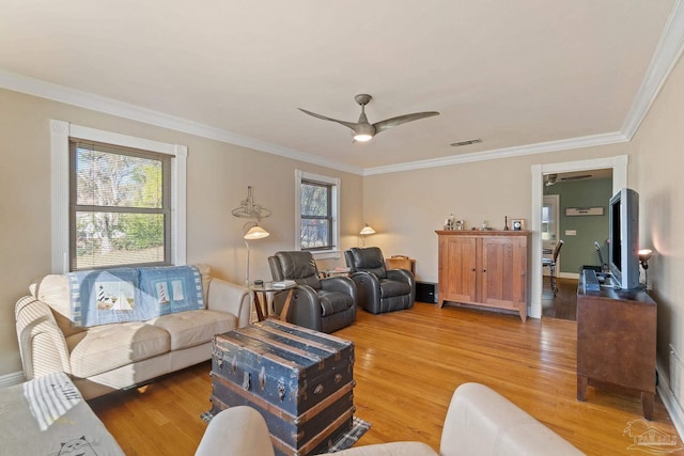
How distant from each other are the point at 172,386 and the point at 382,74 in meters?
3.05

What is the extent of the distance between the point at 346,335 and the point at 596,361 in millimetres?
2356

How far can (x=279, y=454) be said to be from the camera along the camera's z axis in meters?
1.72

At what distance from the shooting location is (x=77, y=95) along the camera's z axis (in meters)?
2.82

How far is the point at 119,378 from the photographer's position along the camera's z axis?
226 cm

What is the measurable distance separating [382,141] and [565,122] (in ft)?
7.08

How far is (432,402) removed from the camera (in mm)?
2295

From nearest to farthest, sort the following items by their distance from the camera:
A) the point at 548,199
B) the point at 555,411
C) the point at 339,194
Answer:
the point at 555,411, the point at 339,194, the point at 548,199

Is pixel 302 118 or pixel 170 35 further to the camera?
pixel 302 118

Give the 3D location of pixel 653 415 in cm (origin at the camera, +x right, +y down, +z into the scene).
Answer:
(212, 128, 211)

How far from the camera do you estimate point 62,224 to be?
2754 mm

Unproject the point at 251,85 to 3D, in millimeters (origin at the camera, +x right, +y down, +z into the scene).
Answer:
(-785, -1236, 2695)

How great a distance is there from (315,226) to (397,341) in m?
2.60

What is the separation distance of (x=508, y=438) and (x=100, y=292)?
3.08 m

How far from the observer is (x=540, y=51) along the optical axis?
2.16m

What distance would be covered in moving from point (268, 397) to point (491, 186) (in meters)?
4.53

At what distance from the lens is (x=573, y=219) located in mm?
7500

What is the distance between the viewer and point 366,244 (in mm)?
6402

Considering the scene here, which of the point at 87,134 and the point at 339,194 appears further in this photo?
the point at 339,194

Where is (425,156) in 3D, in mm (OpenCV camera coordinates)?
(1418, -1210, 5238)

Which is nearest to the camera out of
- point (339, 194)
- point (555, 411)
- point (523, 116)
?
point (555, 411)

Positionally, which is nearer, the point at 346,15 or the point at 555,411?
the point at 346,15

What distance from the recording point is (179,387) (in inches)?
99.5
